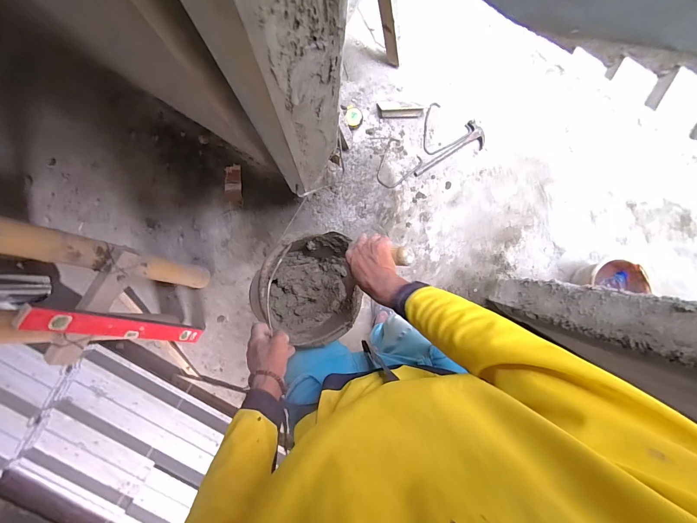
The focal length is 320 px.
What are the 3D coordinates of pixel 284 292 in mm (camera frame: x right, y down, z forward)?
(-141, 68, 711)

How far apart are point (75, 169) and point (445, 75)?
4.872ft

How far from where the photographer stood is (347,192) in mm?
1287

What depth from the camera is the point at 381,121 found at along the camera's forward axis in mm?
1277

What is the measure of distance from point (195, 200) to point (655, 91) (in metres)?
2.720

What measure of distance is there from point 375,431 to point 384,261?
0.272 m

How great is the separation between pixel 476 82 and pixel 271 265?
3.975 ft

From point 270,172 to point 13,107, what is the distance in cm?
99.1

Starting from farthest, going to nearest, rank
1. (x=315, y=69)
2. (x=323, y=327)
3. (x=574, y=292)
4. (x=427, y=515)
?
(x=574, y=292)
(x=323, y=327)
(x=315, y=69)
(x=427, y=515)

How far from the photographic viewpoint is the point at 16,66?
3.909 ft

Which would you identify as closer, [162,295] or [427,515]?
[427,515]

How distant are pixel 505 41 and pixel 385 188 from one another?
0.745m

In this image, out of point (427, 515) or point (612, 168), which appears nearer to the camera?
point (427, 515)

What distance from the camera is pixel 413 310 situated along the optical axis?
44.9 cm

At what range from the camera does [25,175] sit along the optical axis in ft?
3.953

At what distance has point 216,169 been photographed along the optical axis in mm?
1233

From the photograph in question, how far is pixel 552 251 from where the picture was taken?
1.307 m

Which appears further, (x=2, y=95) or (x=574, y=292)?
(x=2, y=95)

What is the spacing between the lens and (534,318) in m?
0.983

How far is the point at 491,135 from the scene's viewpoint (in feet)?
4.207

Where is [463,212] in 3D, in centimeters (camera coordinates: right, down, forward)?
(47.0, -19.9, 131.6)

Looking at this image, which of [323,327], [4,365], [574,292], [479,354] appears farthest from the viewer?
[4,365]

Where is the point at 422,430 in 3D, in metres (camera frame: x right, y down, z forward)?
(0.068, 0.156, 0.297)
